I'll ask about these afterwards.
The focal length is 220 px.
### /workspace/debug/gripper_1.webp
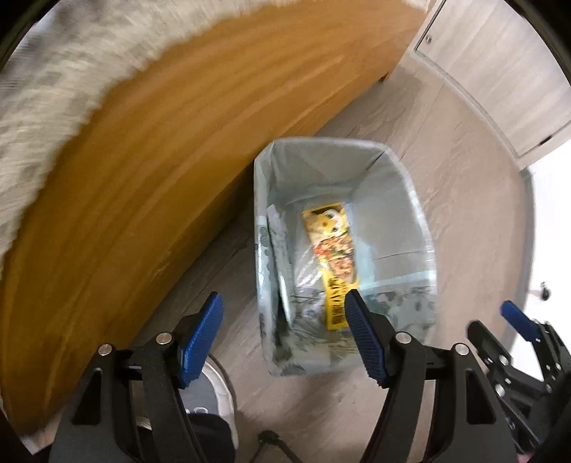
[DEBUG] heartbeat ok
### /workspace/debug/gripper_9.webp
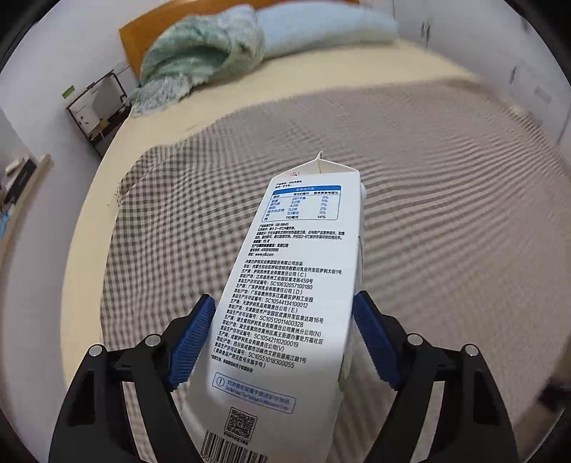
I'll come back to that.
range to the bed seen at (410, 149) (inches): 12.5
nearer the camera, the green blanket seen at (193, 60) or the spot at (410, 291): spot at (410, 291)
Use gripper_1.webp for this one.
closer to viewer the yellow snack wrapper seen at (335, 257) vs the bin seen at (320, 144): bin
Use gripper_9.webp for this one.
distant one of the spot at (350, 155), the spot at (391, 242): spot at (350, 155)
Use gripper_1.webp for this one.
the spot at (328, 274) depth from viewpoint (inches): 15.4
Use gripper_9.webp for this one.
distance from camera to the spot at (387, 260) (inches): 9.0
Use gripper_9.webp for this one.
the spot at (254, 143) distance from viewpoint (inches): 14.8
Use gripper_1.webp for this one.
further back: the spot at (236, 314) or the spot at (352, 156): spot at (236, 314)
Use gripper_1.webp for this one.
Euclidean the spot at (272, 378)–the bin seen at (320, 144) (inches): 16.8
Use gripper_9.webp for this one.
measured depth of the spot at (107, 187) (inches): 16.9
